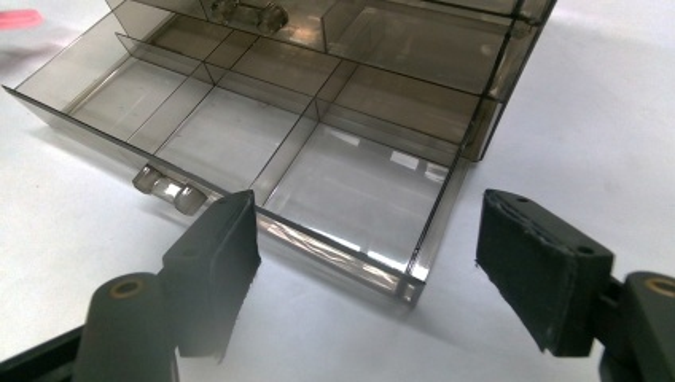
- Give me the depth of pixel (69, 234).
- It's roughly 0.161 metres from the lens.
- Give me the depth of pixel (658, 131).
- It's roughly 0.166 metres from the lens.
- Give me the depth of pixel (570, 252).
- It's roughly 0.066 metres from the lens.
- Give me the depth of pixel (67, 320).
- It's roughly 0.140 metres from the lens.
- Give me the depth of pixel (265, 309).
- It's roughly 0.136 metres from the lens.
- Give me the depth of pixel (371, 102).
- It's roughly 0.186 metres from the lens.
